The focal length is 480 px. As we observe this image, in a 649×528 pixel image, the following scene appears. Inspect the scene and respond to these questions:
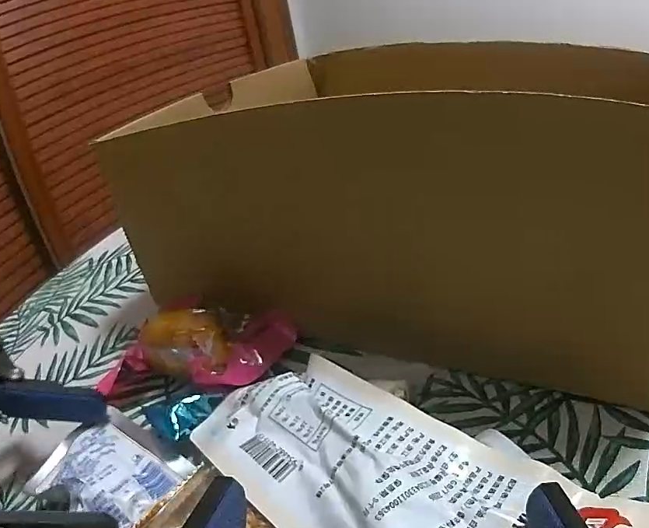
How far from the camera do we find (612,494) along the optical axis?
0.431 ft

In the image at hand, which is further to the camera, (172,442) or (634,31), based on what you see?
(634,31)

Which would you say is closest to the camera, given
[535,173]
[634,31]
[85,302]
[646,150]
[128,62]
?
[646,150]

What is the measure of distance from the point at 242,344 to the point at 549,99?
0.571 ft

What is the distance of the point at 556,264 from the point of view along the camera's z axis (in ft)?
0.495

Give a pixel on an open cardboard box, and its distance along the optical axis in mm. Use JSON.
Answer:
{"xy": [430, 218], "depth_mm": 169}

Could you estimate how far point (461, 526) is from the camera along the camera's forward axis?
0.110 m

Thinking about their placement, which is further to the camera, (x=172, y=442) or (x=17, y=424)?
(x=17, y=424)

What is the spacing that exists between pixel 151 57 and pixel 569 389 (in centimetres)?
103.6

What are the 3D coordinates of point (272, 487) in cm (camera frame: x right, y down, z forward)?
(-1.9, 7.2, 14.4)

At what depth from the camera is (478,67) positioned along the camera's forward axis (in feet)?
1.125

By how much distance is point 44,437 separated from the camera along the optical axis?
22.7cm

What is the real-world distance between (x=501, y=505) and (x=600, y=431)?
7.3 cm

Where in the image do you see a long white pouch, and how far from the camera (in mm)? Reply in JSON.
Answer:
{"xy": [399, 506], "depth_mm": 118}

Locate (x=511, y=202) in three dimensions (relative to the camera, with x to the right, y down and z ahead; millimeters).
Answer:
(60, -22, 148)

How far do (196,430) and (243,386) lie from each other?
0.030 metres

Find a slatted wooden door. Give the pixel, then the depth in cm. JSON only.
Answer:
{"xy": [50, 40], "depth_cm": 71.7}

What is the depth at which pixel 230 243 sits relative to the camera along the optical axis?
0.778 ft

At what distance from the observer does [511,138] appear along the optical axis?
137mm

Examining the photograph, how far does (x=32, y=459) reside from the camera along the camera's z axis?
0.214 metres
